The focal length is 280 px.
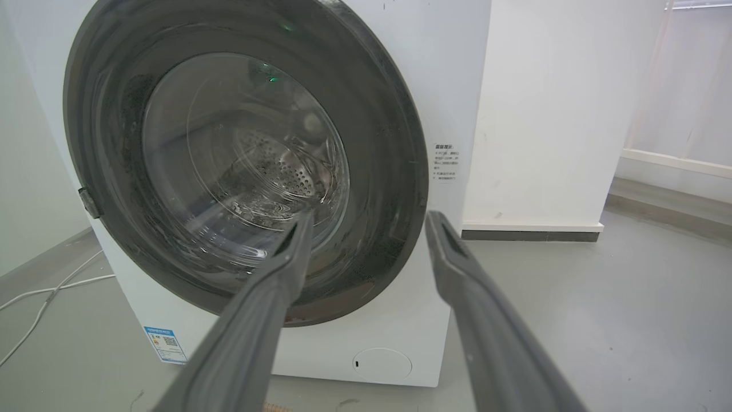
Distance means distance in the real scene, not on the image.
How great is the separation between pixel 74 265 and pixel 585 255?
75.36 inches

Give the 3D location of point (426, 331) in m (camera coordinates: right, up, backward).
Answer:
(0.112, -0.227, -0.500)

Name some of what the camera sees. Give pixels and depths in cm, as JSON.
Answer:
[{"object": "white wall", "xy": [549, 114], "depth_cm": 84.9}]

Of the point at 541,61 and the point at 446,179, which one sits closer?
the point at 446,179

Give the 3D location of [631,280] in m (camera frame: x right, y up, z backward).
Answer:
(0.827, -0.239, -0.839)

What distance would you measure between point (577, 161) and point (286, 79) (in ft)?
3.145

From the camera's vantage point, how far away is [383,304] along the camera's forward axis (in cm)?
48.4

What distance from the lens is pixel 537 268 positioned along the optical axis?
36.27 inches

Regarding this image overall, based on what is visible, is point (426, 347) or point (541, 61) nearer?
point (426, 347)

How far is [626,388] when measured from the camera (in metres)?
0.553

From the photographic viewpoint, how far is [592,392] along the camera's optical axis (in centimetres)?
55.6

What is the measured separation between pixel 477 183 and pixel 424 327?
625 mm

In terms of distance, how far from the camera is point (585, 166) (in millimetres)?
901

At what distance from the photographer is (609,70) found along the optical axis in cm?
77.5

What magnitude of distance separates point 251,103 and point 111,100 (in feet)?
0.596

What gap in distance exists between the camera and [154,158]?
42.1cm

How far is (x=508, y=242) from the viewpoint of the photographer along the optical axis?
1.066m

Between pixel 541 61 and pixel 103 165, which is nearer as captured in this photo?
pixel 103 165
